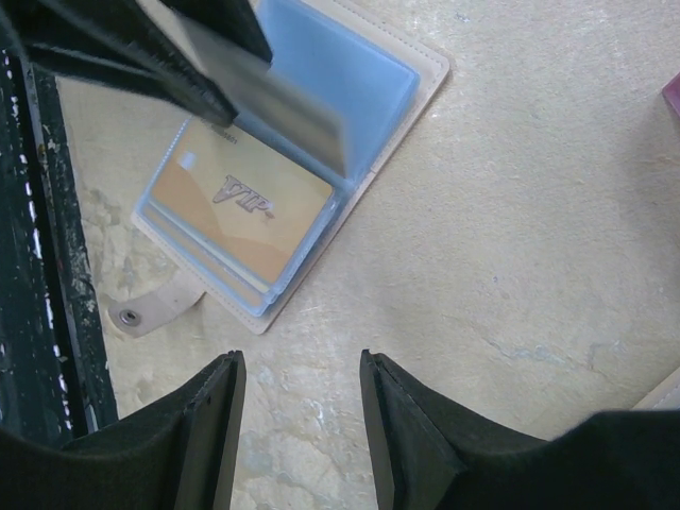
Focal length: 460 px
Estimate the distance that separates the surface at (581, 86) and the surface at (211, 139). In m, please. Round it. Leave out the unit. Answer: 0.17
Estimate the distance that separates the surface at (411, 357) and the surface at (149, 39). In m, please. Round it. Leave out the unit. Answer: 0.17
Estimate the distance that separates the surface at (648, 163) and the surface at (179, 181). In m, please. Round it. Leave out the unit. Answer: 0.21
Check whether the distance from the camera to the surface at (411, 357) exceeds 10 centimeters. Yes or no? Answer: yes
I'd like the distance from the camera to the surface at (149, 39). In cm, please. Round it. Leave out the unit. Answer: 14
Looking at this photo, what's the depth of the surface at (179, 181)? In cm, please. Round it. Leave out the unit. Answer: 23
